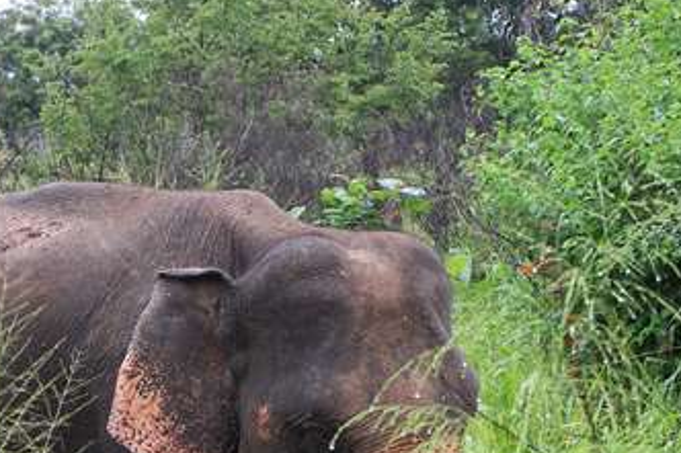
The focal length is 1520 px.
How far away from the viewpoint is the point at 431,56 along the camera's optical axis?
90.4 feet

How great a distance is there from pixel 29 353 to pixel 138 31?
13362 mm

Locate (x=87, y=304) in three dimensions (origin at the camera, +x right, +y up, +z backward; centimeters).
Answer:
(-70, -21, -415)

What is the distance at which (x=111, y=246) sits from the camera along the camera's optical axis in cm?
426

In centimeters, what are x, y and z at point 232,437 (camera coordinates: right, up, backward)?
(-26, -51, -362)

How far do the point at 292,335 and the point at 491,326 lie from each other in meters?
4.53

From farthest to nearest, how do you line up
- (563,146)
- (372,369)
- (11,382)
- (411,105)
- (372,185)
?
1. (411,105)
2. (372,185)
3. (563,146)
4. (11,382)
5. (372,369)

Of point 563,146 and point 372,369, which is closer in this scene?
point 372,369

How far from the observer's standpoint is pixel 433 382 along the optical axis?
3.45m

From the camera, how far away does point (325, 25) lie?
61.3 ft

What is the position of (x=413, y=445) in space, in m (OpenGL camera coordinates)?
(0.16, -0.48, -3.30)

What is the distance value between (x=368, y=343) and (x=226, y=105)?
13.2 meters

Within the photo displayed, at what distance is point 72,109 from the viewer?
16.8m

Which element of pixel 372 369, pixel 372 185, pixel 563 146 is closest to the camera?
pixel 372 369

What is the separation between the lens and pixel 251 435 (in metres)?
3.54

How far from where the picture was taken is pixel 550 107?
838 cm

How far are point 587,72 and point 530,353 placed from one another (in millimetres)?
2448

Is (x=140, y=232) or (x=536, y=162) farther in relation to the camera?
(x=536, y=162)

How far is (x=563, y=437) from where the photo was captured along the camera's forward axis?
13.5ft

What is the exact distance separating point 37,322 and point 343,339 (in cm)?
112

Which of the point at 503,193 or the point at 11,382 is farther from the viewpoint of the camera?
the point at 503,193

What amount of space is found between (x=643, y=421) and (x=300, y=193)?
926cm

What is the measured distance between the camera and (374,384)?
3.42 meters
